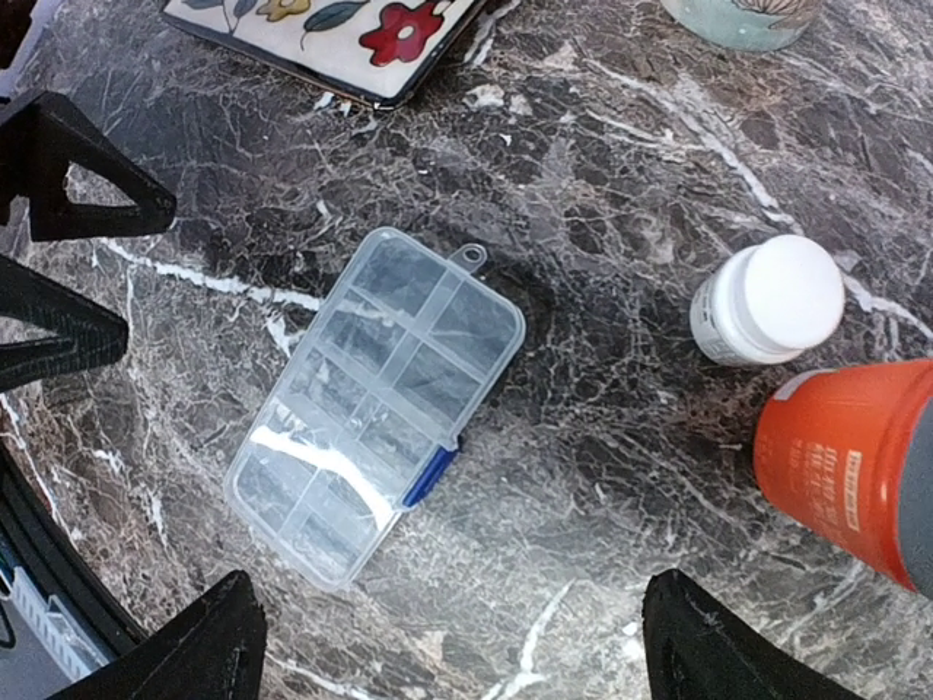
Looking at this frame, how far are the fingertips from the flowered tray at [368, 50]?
20.7 centimetres.
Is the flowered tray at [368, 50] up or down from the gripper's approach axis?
Up.
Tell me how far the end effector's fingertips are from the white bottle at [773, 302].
9.9 centimetres.
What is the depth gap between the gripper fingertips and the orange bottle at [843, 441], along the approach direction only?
1.0 centimetres.
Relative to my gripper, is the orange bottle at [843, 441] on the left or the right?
Right.
